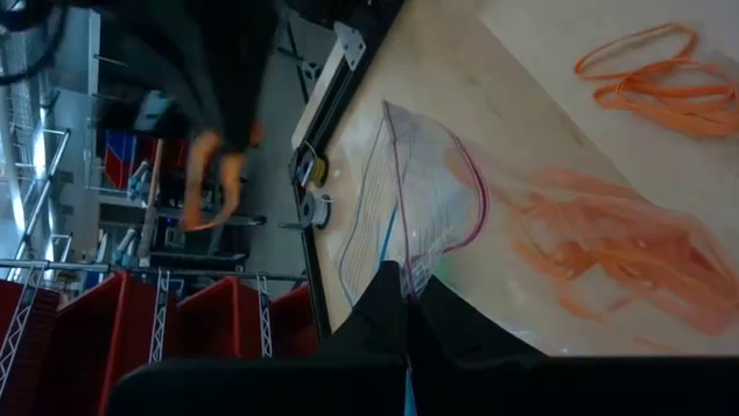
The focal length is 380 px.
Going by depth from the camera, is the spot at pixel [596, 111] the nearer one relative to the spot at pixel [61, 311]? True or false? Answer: true
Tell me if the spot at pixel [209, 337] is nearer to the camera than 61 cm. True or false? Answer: false
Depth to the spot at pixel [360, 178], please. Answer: The spot at pixel [360, 178] sits about 60.9 cm away.
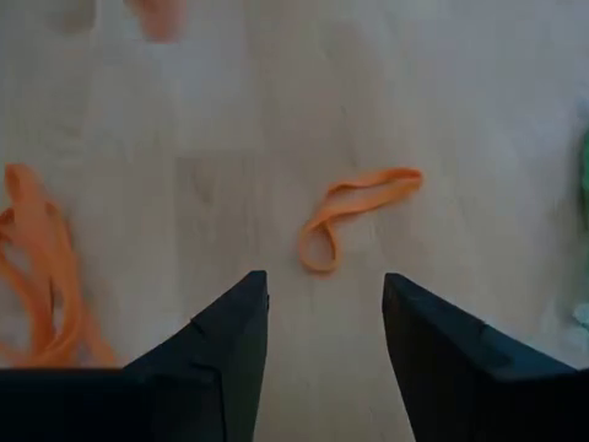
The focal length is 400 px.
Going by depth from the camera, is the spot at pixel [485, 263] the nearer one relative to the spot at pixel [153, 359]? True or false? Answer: false
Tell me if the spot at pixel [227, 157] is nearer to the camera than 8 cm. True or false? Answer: false
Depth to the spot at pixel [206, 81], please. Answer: The spot at pixel [206, 81] sits about 20.9 cm away.
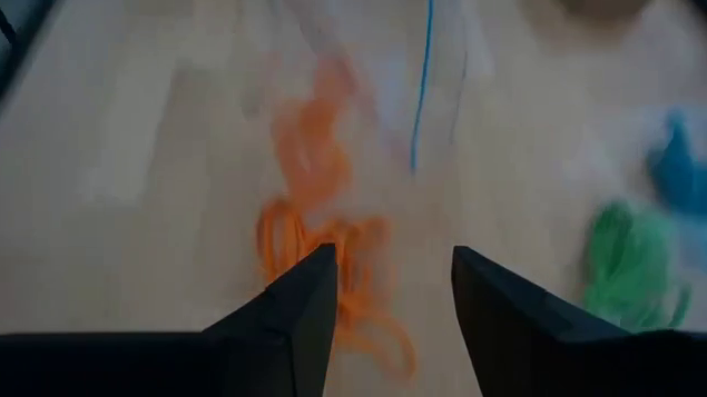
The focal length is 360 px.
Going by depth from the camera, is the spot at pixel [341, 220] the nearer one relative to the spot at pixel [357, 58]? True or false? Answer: true
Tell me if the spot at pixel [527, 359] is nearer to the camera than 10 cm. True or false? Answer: true
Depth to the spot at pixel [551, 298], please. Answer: The spot at pixel [551, 298] sits about 6.9 cm away.
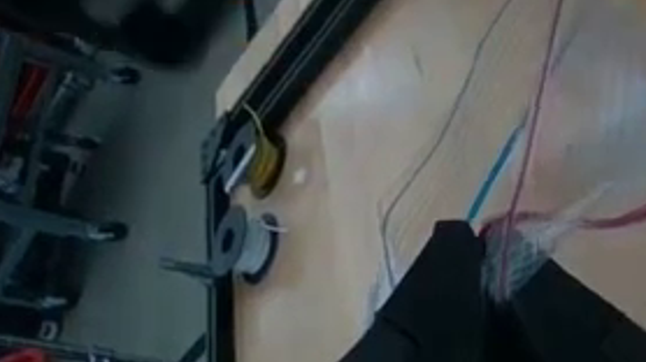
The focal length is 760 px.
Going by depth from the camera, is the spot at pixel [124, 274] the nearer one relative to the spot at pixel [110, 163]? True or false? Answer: true
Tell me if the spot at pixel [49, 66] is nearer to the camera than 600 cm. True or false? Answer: true
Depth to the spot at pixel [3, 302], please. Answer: The spot at pixel [3, 302] sits about 368.6 cm away.
